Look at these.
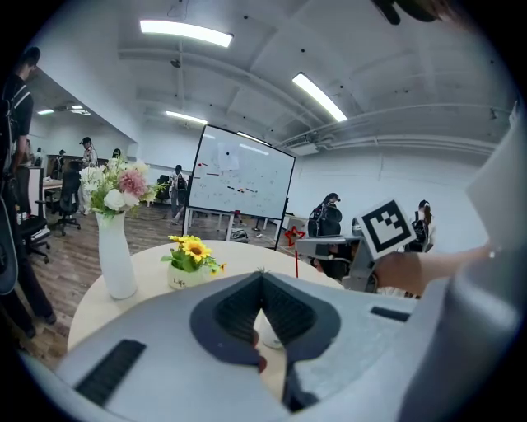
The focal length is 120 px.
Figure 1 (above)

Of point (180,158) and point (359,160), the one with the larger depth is point (180,158).
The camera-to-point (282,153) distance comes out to 1.5 m.
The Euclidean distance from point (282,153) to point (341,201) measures 2.2 m.
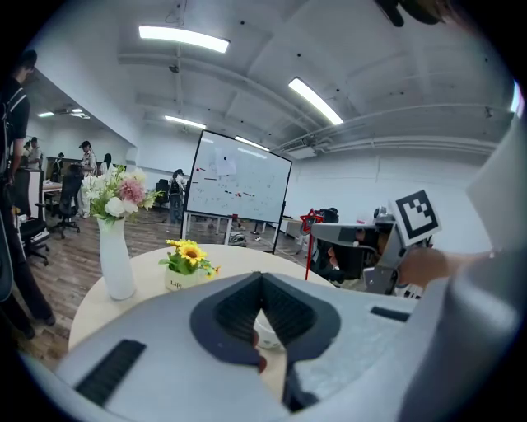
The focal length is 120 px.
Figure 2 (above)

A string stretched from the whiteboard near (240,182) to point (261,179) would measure 0.3 m.
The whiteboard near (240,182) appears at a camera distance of 1.4 m.
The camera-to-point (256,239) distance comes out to 3.1 m.
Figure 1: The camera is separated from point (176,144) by 3.4 m.
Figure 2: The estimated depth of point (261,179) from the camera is 1.5 m.
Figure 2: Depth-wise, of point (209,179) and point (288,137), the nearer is point (209,179).
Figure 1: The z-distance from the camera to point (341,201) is 2.8 m.
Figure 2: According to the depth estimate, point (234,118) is 3.3 m from the camera.
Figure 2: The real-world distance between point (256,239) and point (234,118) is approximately 3.7 m.
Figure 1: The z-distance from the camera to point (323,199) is 3.3 m.
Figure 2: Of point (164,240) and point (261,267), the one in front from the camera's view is point (261,267).
